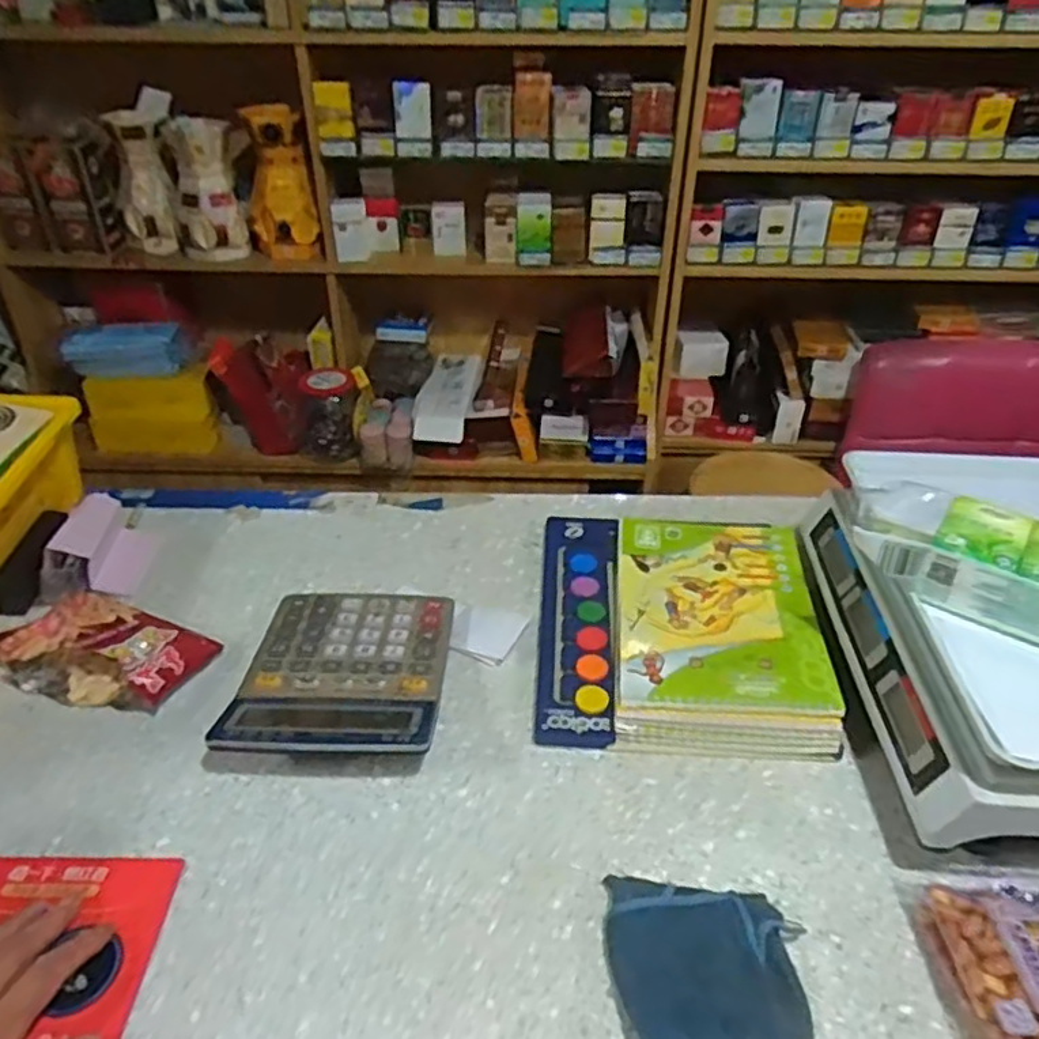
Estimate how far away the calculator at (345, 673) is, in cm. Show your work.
Endpoints: (207, 732), (433, 738)
True span ~ 18.2 cm
Span in pixels = sqrt((433 - 207)**2 + (738 - 732)**2) = 226 px
Focal length ~ 790 px
Depth = focal length * true span / span in pixels = 790 * 18.2 / 226 = 63.6 cm
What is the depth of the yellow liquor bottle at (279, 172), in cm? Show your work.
Endpoints: (261, 104), (291, 260)
True span ~ 27.4 cm
Span in pixels = sqrt((291 - 261)**2 + (260 - 104)**2) = 159 px
Depth = focal length * true span / span in pixels = 790 * 27.4 / 159 = 136.1 cm
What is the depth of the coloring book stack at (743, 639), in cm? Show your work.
Endpoints: (728, 523), (728, 753)
True span ~ 19.9 cm
Span in pixels = 753 - 523 = 230 px
Depth = focal length * true span / span in pixels = 790 * 19.9 / 230 = 68.4 cm
